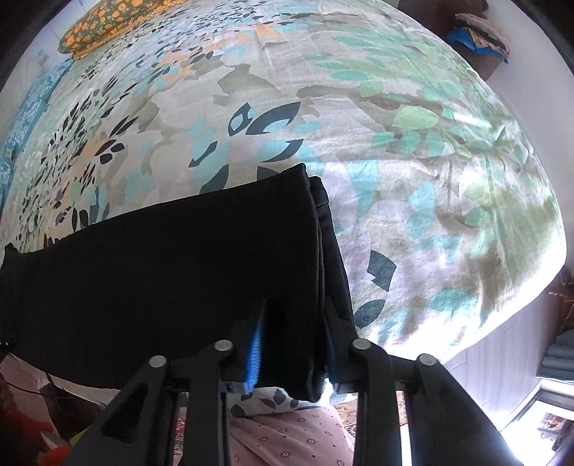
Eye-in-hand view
### Determine whether the floral bedsheet at pixel (413, 151) is positioned at a distance of less than 28cm from the camera. Yes or no?
yes

